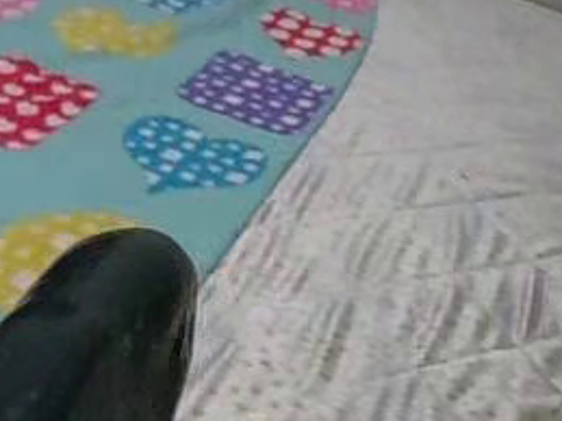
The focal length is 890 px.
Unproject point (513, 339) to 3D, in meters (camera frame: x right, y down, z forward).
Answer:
(0.182, 0.102, 0.671)

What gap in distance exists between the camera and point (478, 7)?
4.241 ft

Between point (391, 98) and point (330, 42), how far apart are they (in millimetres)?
127

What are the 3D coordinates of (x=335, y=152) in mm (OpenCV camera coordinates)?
(55, -54, 855)

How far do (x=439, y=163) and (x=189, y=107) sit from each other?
249mm

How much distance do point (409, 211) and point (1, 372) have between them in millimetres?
736

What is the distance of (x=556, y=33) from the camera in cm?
128.3

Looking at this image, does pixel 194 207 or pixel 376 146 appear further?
pixel 376 146

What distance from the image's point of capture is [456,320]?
679mm

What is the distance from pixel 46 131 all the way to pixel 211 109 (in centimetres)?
15.8

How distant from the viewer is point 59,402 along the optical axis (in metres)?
0.07

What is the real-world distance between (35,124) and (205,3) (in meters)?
0.34

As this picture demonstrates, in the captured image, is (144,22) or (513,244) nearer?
(513,244)

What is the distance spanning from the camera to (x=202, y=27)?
1011mm

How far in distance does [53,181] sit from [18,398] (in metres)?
0.68

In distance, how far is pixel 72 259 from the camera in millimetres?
93

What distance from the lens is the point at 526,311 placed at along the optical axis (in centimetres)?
70.4

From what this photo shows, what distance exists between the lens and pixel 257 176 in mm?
793

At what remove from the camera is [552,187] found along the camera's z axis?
886 mm

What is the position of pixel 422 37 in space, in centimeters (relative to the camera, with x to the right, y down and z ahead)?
(18.6, -22.4, 114.5)
